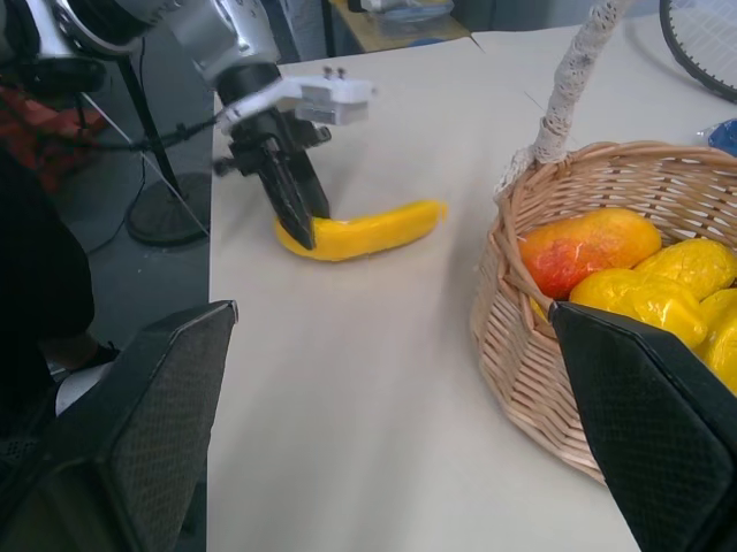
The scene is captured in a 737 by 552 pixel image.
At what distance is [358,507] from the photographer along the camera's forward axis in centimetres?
25.7

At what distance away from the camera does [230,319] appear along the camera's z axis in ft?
0.337

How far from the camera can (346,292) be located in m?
0.361

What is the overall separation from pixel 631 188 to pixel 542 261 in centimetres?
8.9

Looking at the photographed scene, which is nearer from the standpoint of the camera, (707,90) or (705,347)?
(705,347)

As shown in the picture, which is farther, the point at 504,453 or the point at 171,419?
the point at 504,453

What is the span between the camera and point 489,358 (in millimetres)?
276

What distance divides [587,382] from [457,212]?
1.111 feet

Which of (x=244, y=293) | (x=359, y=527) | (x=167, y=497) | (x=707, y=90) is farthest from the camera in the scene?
(x=707, y=90)

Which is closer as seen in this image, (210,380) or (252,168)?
(210,380)

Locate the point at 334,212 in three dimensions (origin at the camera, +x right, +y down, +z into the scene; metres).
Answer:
(-0.025, -0.059, 0.425)

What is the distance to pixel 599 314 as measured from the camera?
88 mm

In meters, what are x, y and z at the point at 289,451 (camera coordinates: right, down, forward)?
(-0.044, 0.109, 0.281)

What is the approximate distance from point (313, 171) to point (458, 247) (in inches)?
5.35

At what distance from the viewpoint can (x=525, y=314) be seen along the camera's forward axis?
228 mm

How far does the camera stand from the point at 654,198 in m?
0.321

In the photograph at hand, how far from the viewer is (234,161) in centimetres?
32.6

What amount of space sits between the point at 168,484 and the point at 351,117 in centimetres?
27.3

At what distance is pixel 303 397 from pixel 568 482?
0.168 meters

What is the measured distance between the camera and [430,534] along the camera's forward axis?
0.805 ft

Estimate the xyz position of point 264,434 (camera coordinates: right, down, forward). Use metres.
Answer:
(-0.062, 0.101, 0.288)

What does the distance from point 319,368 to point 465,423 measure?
105mm

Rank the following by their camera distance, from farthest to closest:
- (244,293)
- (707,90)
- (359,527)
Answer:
(707,90), (244,293), (359,527)
